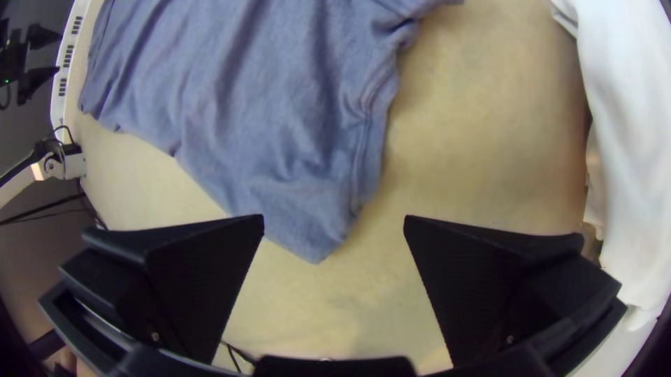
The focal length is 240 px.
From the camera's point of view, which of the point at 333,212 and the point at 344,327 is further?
the point at 344,327

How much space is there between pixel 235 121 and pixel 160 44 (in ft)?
0.54

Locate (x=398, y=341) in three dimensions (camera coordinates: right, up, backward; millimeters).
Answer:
(65, -191, -192)

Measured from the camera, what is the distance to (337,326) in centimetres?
20.4

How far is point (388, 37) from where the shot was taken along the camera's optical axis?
14.5 cm

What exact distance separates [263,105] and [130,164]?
24.4 cm

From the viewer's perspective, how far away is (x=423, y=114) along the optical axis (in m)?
0.16

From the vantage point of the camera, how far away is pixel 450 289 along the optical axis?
68mm

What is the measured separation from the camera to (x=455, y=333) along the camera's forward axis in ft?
0.20

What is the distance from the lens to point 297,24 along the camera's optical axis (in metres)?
0.16

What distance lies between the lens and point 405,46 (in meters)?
0.15

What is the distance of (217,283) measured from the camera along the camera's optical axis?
0.213ft

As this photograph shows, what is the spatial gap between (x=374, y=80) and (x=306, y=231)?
0.394 ft

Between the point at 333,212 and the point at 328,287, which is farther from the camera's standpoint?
the point at 328,287

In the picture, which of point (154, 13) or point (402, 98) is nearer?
point (402, 98)

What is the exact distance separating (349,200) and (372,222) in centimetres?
3.0

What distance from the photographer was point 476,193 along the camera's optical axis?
0.513 feet

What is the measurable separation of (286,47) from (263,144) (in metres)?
0.08

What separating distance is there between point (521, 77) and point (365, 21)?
0.412ft

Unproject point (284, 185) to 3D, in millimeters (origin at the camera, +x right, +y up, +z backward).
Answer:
(-38, -19, -174)

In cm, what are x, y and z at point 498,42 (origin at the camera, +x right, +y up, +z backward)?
(12.2, 8.9, -13.4)
